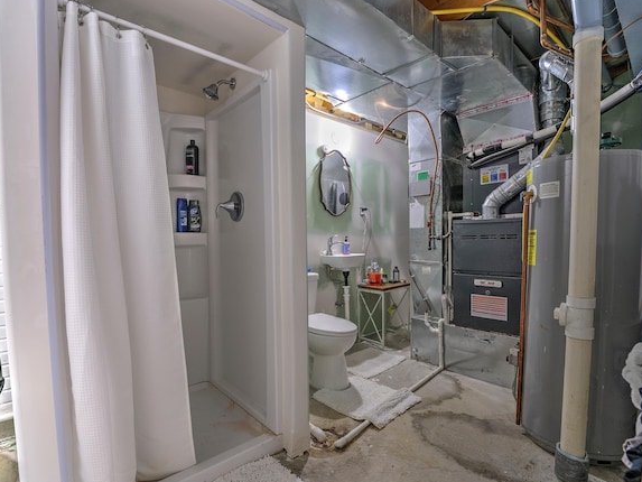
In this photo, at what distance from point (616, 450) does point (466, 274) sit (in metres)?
1.28

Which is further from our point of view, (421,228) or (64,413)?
(421,228)

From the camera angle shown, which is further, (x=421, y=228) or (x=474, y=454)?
(x=421, y=228)

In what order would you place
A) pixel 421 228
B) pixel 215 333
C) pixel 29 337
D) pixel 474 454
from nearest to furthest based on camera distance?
pixel 29 337 → pixel 474 454 → pixel 215 333 → pixel 421 228

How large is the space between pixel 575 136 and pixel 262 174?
146 centimetres

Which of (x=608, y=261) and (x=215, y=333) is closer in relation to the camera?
(x=608, y=261)

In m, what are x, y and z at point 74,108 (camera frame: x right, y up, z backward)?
(-0.83, 0.45, -1.07)

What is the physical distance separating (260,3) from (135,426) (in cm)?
195

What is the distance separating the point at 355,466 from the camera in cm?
153

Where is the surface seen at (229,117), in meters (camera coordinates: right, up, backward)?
(-0.59, 0.79, -2.05)

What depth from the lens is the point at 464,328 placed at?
255cm

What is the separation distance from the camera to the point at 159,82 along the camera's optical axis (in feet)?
6.81

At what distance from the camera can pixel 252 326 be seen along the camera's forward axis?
1886 millimetres

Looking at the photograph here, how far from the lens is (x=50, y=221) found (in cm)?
104

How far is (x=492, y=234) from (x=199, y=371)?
7.77ft

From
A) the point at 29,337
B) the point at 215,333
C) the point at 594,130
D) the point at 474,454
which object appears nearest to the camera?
the point at 29,337

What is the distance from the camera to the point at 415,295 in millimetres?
2905

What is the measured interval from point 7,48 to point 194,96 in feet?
4.57

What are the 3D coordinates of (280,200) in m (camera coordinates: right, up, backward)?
(-0.21, 0.21, -1.62)

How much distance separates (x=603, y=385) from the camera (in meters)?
1.52

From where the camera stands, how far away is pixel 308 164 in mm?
3057

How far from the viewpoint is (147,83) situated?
4.31 feet

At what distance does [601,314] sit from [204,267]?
2322mm
